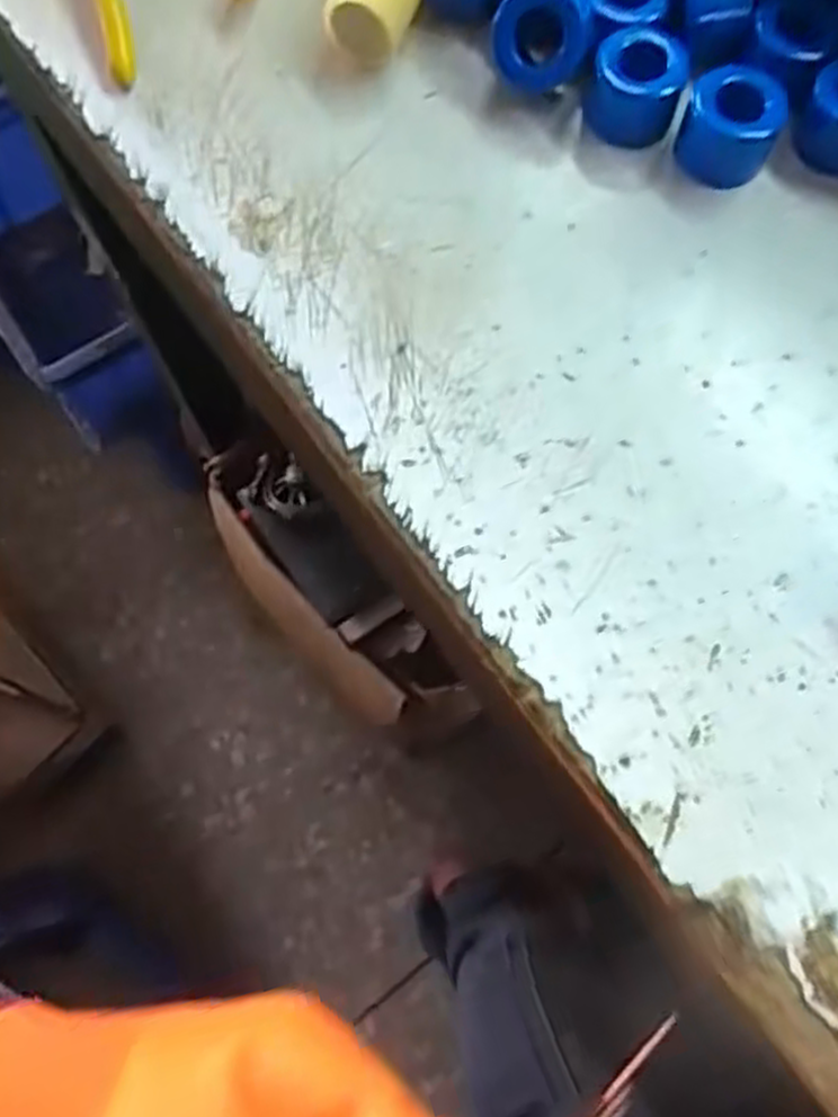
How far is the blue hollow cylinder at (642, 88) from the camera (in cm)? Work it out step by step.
Edges: (637, 27), (637, 148)
Actual span: about 3.7 cm
Apparent span = 148 - 27 = 121 px
Focal length: about 890 px
Distance from the camera = focal length * actual span / apparent span = 890 * 3.7 / 121 = 27.2 cm
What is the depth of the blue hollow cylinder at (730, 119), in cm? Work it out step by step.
Edges: (752, 67), (714, 189)
Actual span: about 3.8 cm
Apparent span = sqrt((752 - 714)^2 + (189 - 67)^2) = 128 px
Distance from the camera = focal length * actual span / apparent span = 890 * 3.8 / 128 = 26.4 cm
